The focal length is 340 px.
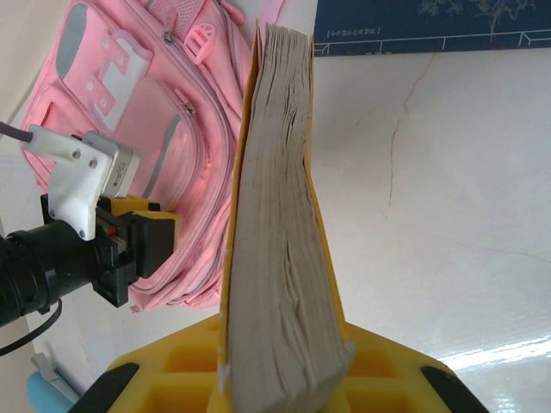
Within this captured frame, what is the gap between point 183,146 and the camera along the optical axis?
324 millimetres

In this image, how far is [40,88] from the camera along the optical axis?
498mm

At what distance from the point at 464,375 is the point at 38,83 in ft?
2.111

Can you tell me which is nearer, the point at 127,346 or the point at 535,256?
the point at 535,256

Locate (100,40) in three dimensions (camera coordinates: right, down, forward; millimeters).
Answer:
(-214, -205, 413)

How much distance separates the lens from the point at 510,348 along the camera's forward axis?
254 millimetres

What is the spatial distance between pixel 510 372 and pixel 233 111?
0.321 metres

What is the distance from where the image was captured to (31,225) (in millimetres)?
676

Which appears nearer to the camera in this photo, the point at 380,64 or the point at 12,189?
the point at 380,64

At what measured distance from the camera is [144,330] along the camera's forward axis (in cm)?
49.3

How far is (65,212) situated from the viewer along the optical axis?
26.0cm

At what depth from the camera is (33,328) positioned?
0.696 metres

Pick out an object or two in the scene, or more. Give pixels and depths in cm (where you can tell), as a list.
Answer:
- bag (156,129): 35.6 cm
- book (275,216)

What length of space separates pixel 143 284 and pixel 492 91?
1.268 ft

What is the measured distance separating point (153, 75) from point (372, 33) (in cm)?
23.4

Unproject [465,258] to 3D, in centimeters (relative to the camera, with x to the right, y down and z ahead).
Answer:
(15.2, 4.1, 26.7)

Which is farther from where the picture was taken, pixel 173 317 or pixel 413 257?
pixel 173 317

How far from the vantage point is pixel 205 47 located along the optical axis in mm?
340
